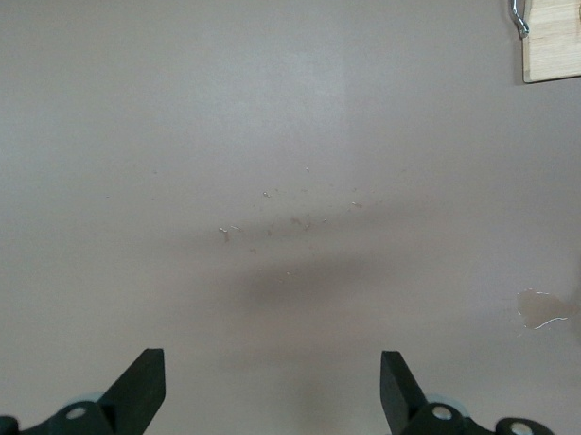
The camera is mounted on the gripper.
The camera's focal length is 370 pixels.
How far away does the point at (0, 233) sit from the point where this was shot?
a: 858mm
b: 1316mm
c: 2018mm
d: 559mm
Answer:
d
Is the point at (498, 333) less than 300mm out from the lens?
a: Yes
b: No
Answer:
b
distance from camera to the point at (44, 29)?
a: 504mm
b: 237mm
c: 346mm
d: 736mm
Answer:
a
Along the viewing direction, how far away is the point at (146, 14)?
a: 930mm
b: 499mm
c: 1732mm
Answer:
b
